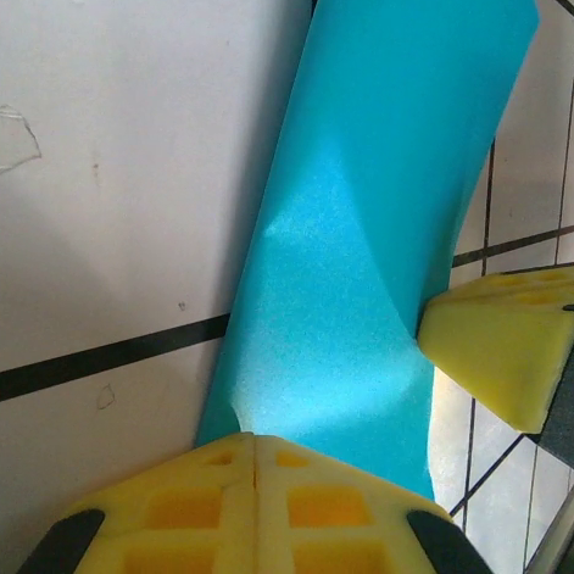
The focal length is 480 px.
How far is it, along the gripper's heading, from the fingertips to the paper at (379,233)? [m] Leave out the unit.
0.044

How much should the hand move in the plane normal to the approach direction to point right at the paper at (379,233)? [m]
right 0.032 and up 0.031

